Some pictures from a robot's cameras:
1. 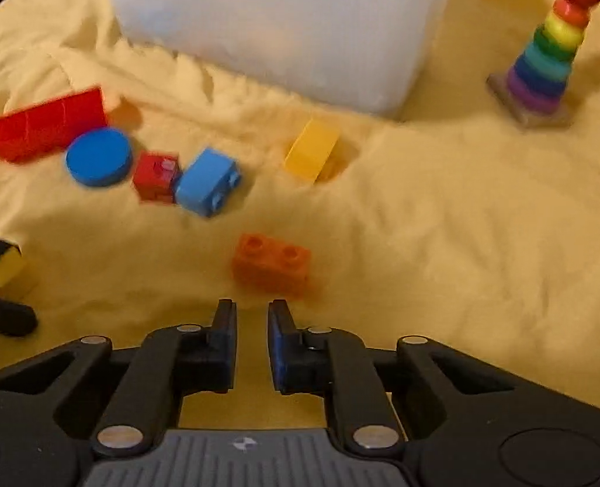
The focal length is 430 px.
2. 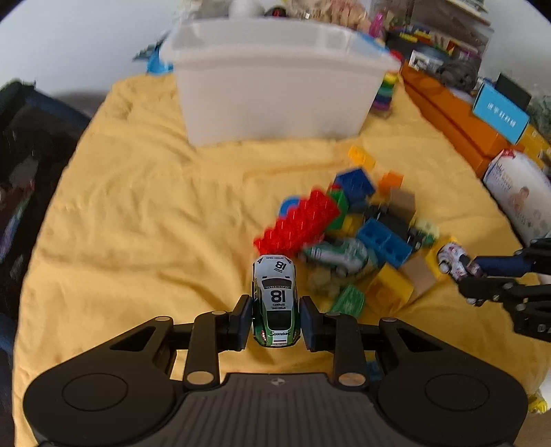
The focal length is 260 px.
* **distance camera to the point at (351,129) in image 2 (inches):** 12.2
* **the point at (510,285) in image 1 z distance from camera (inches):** 7.9
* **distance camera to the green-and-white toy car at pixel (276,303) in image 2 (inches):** 5.3
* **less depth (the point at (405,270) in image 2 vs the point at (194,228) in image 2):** point at (405,270) in image 2
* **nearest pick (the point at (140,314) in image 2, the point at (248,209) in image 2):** point at (140,314) in image 2
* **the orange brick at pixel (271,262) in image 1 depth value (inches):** 7.1
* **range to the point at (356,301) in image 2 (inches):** 6.7
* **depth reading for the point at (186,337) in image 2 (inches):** 3.5
